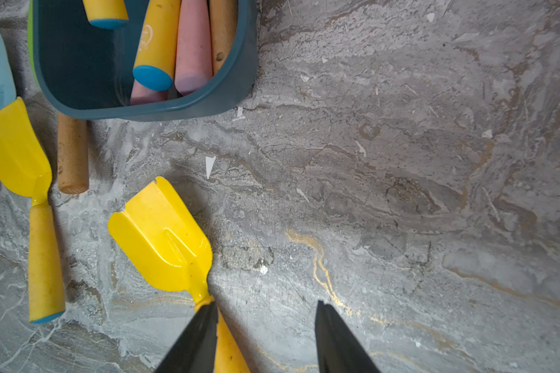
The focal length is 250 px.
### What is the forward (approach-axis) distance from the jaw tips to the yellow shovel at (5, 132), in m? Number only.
0.178

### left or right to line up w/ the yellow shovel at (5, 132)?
left

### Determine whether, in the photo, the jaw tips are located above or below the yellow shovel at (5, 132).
below

